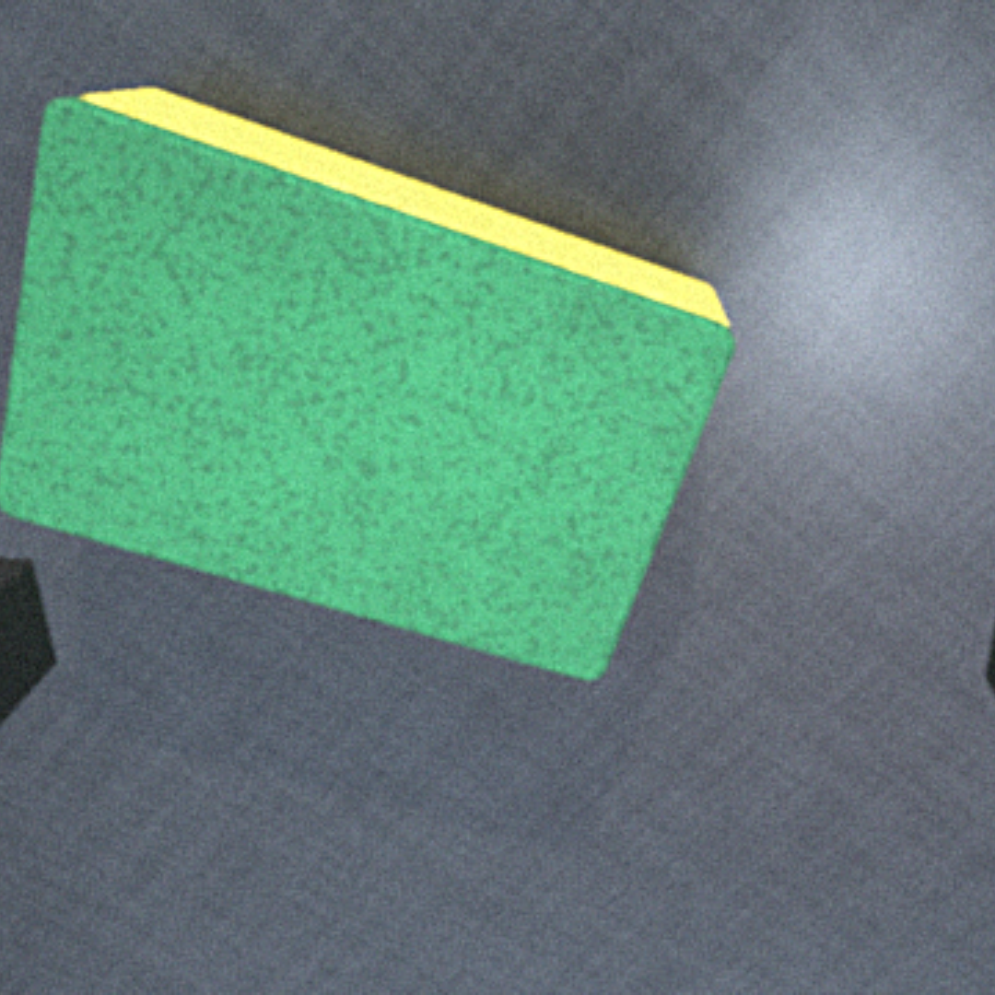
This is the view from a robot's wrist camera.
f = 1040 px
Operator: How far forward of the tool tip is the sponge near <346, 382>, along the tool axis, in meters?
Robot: 0.069 m.
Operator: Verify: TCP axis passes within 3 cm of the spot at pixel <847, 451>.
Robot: No.
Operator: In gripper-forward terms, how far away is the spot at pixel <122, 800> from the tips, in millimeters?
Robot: 101 mm.
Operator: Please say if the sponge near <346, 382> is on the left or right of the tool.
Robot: Left.
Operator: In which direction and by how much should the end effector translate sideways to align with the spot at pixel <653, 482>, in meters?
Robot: 0.015 m to the right.
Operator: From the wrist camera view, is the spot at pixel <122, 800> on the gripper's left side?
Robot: Yes.
